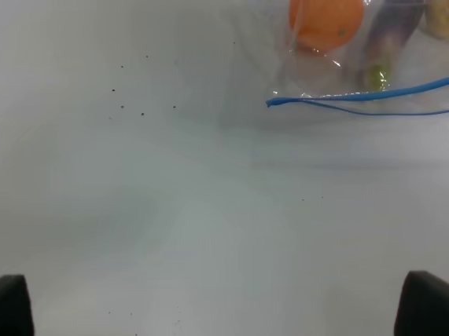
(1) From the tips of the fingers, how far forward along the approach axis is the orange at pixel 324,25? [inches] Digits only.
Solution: 11.8
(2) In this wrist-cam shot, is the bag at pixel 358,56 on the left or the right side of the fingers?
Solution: right
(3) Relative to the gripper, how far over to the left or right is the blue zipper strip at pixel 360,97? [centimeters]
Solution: 12.4 right
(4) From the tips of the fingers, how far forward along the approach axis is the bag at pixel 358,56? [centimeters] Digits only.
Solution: 30.6
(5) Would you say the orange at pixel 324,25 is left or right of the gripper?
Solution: right
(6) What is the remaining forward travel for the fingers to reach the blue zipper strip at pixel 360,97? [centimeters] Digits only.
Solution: 27.5
